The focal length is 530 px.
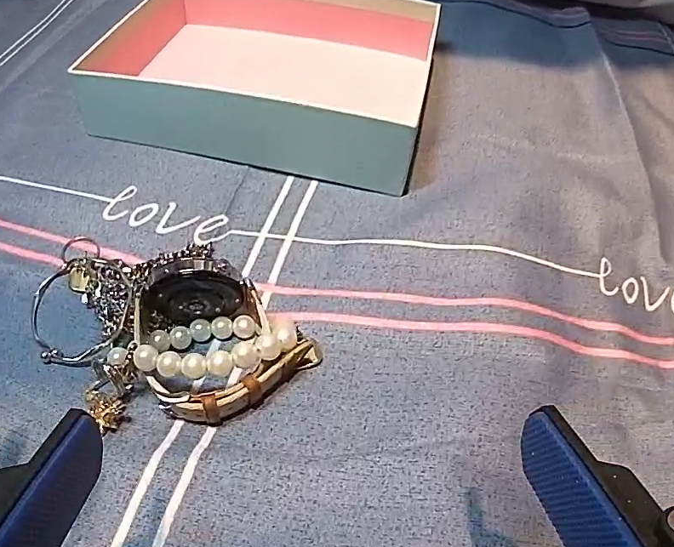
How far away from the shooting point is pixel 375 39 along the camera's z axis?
352mm

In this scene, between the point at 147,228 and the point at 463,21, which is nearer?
the point at 147,228

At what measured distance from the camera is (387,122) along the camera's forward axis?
237 millimetres

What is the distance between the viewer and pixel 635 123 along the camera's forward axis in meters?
0.308

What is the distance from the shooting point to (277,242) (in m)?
0.250

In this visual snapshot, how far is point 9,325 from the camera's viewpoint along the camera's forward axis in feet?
0.661

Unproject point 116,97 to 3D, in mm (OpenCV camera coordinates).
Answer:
(-122, -98, 261)

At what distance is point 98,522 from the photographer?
0.151 m

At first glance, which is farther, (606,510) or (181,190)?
(181,190)

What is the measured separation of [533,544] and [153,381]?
0.478 ft

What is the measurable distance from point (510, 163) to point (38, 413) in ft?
0.873

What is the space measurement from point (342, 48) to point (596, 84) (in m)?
0.190

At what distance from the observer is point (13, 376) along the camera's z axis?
0.608 ft

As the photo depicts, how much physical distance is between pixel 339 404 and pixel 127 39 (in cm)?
26.8

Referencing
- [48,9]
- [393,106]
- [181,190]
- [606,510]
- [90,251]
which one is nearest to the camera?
[606,510]

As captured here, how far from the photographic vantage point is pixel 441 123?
307 mm

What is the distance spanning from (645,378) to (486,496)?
9.8 cm

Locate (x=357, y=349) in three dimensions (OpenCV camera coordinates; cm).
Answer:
(0.9, 3.1, 21.1)

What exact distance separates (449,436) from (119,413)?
124 millimetres

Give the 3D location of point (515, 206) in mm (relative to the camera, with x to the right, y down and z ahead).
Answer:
(93, -34, 260)

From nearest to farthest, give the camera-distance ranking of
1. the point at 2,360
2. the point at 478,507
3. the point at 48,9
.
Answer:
1. the point at 478,507
2. the point at 2,360
3. the point at 48,9

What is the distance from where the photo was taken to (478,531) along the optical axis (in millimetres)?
157

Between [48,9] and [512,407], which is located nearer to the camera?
[512,407]
